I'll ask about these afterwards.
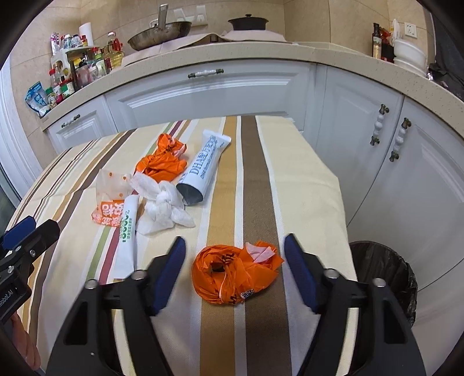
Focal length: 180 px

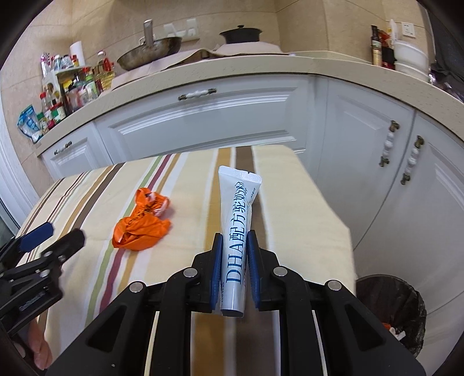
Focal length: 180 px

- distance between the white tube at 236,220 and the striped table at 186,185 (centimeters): 15
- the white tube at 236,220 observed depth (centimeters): 12
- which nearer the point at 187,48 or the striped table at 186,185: striped table at 186,185
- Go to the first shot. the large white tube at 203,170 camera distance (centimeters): 18
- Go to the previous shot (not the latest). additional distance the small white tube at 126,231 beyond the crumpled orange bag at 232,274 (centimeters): 4
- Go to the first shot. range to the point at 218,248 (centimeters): 11
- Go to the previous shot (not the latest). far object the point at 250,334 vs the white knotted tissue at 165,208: white knotted tissue at 165,208
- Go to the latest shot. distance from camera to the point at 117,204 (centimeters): 24
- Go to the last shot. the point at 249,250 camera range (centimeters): 10
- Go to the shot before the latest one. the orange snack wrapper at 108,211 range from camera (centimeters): 17
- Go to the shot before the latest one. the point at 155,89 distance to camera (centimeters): 49
